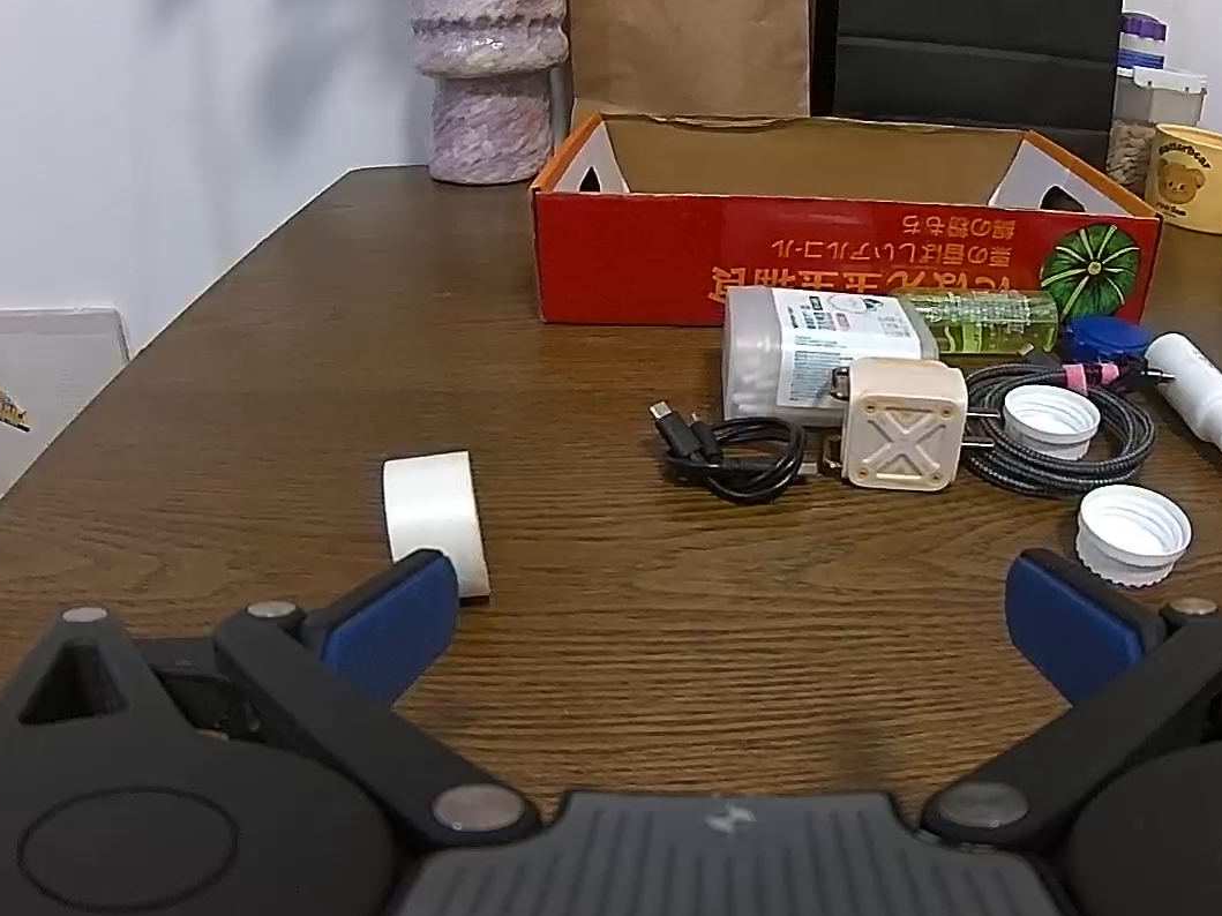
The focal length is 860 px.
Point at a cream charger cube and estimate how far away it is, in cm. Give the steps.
Location: (900, 441)
Opposite edges: (900, 491), (907, 357)
Size in the image = sqrt((907 - 900)**2 + (491 - 357)**2) = 134 px
Physical size ~ 5.0 cm
Distance from the camera = focal length * physical size / size in the image = 860 * 5.0 / 134 = 32.1 cm
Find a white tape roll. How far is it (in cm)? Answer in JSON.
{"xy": [435, 516], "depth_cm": 22.7}
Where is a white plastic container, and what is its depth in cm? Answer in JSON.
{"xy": [807, 347], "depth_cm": 33.0}
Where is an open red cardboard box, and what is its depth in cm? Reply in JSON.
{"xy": [841, 256], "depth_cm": 42.3}
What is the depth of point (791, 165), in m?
0.632
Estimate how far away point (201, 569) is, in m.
0.250
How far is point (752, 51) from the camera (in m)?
0.698
